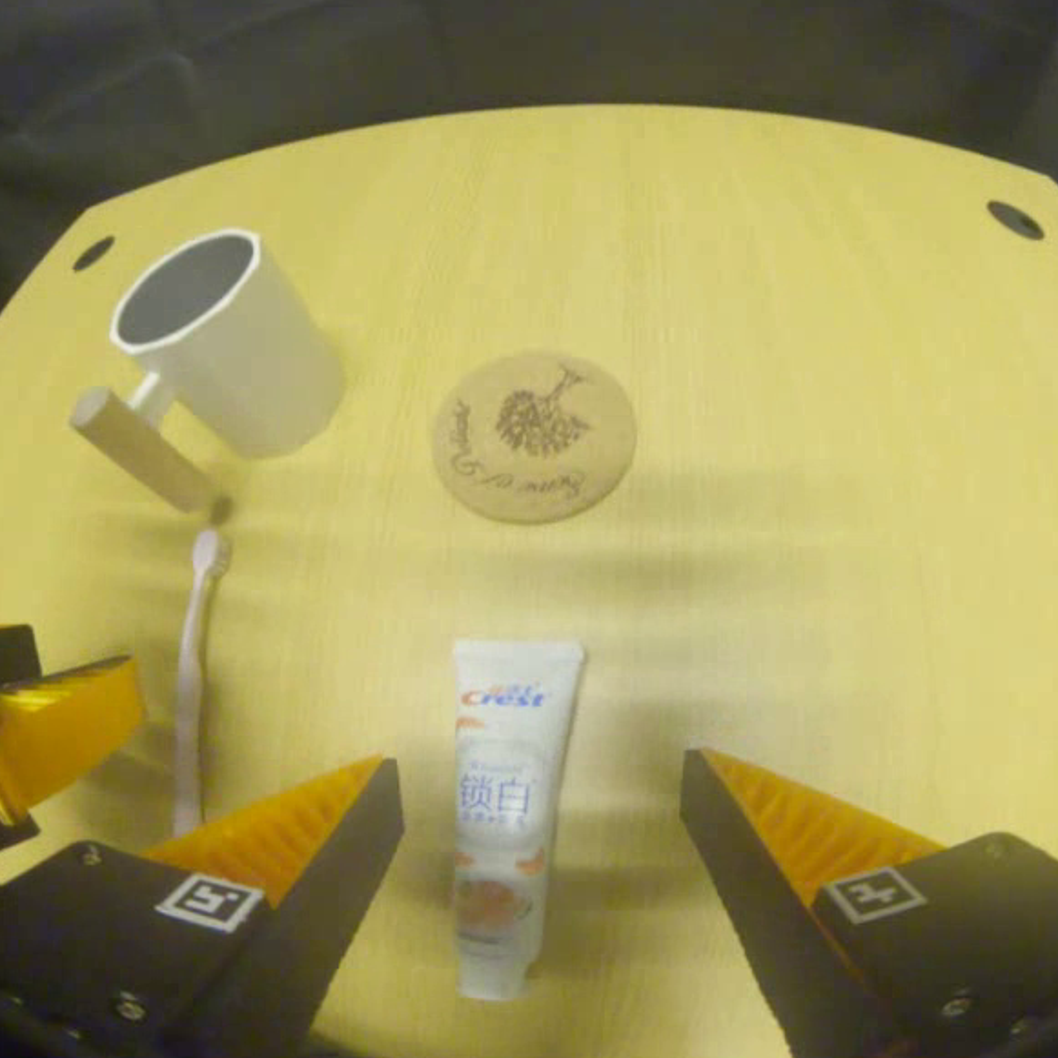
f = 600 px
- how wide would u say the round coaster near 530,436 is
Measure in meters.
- roughly 0.099 meters
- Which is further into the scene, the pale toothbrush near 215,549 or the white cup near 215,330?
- the pale toothbrush
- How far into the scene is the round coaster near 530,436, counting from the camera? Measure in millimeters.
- roughly 283 millimeters
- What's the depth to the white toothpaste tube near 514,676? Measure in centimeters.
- roughly 23.1 centimeters
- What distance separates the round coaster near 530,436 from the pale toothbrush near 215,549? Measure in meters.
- roughly 0.173 meters
